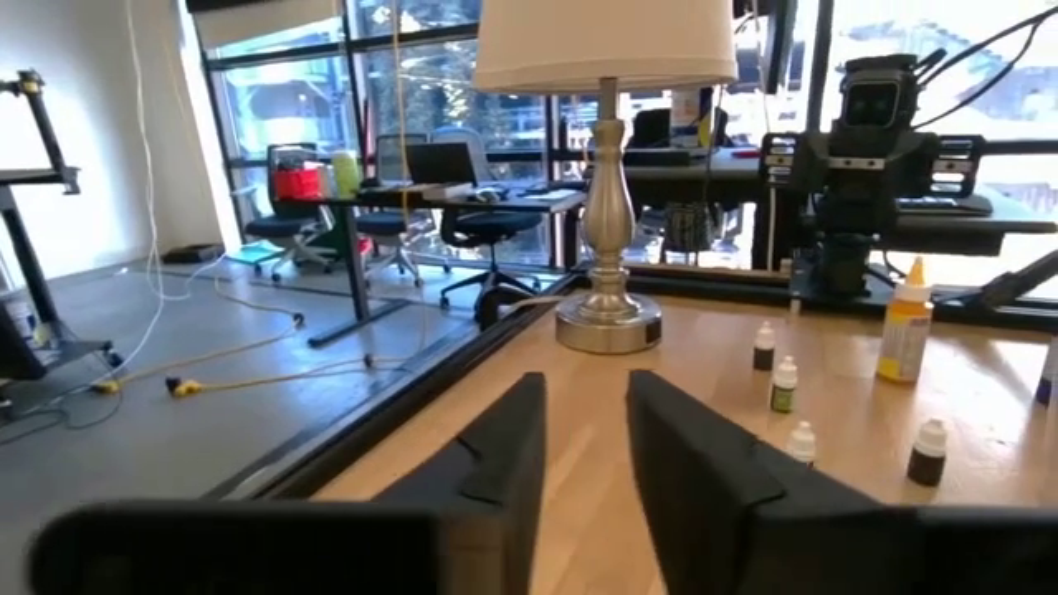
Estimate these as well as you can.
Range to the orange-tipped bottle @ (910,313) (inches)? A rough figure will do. 19 inches
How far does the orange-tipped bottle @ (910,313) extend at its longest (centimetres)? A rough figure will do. 12 centimetres
